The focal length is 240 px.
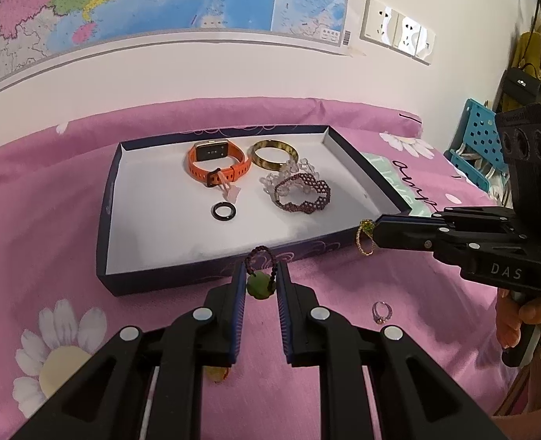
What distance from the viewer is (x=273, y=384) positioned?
0.438 feet

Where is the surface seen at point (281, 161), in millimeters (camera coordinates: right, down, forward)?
(14, -74, 301)

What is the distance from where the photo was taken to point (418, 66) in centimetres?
40.9

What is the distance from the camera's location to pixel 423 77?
0.437 meters

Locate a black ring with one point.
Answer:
(224, 212)

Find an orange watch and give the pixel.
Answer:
(218, 162)

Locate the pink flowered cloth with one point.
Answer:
(22, 229)

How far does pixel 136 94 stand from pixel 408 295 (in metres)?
0.422

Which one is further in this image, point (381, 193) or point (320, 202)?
point (381, 193)

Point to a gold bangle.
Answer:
(275, 154)

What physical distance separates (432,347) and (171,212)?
10.90 inches

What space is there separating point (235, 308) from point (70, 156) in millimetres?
361

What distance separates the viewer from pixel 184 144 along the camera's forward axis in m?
0.276

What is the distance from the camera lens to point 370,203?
277 millimetres

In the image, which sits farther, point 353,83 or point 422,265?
point 353,83

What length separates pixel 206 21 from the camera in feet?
0.791

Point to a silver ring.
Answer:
(380, 312)

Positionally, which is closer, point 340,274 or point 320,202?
point 340,274

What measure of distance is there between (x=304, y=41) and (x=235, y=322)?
404 millimetres

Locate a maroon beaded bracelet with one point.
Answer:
(304, 197)

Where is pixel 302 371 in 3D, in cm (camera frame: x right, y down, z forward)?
(2.3, 10.5, 14.2)

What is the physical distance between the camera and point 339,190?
282 mm

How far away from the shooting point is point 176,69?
278 millimetres
